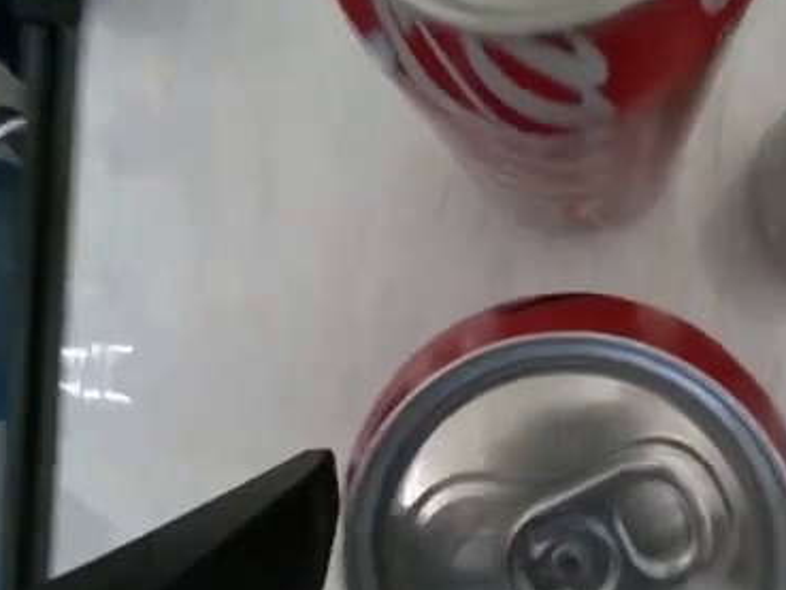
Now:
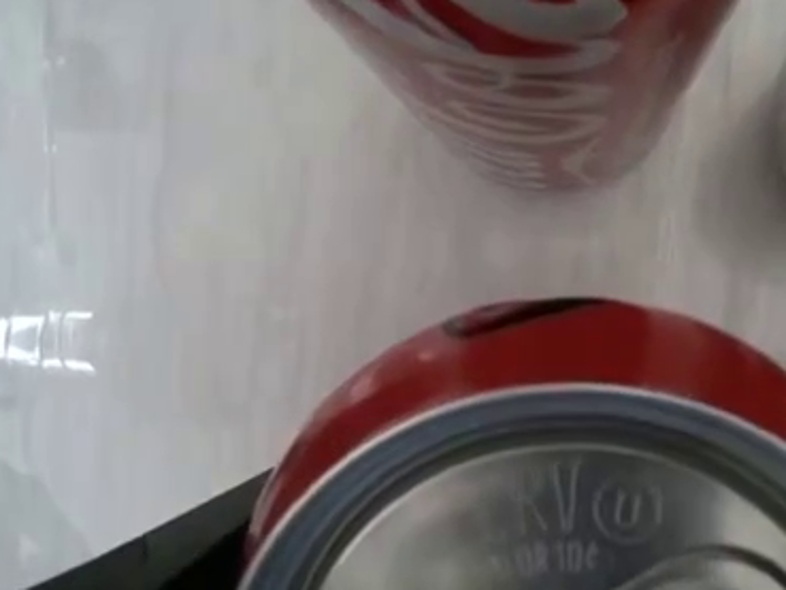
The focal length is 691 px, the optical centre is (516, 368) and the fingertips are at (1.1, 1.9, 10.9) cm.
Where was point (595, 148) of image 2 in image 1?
[604, 199]
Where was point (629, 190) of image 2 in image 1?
[637, 233]
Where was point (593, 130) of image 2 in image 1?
[601, 185]
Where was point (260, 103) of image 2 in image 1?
[334, 159]
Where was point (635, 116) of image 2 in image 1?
[635, 175]
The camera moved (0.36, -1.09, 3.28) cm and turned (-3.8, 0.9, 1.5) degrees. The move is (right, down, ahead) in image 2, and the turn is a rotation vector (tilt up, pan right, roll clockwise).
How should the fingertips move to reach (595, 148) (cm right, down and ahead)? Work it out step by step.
Same point in image 1: (604, 199)
Lens distortion: small
With the camera's turn undone = (604, 199) rotated by (3.8, -0.9, -1.5) degrees = (589, 148)
Disparity in x = 589 − 595 = -6 px, too small to triangulate
Depth by eye ≈ 11.4 cm
Right of the camera = (x − centre x) × depth / focal length = (595 − 516) × 11.4 / 691 = 1.3 cm
Down from the camera = (y − centre y) × depth / focal length = (148 − 368) × 11.4 / 691 = -3.6 cm
Offset = (right, down, depth) − fingertips = (1.3, -3.6, 11.4) − (1.1, 1.9, 10.9) = (0.2, -5.5, 0.5) cm
Between the fingers? no
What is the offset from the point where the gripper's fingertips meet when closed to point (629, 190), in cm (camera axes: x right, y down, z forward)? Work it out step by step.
Same point in image 1: (637, 233)
Lens distortion: small
With the camera's turn undone = (637, 233) rotated by (3.8, -0.9, -1.5) degrees = (623, 182)
Disparity in y = 182 − 190 = -8 px, too small to triangulate
Depth by eye ≈ 16.4 cm
Right of the camera = (x − centre x) × depth / focal length = (629 − 516) × 16.4 / 691 = 2.7 cm
Down from the camera = (y − centre y) × depth / focal length = (190 − 368) × 16.4 / 691 = -4.2 cm
Offset = (right, down, depth) − fingertips = (2.7, -4.2, 16.4) − (1.1, 1.9, 10.9) = (1.6, -6.1, 5.5) cm
Between the fingers? no
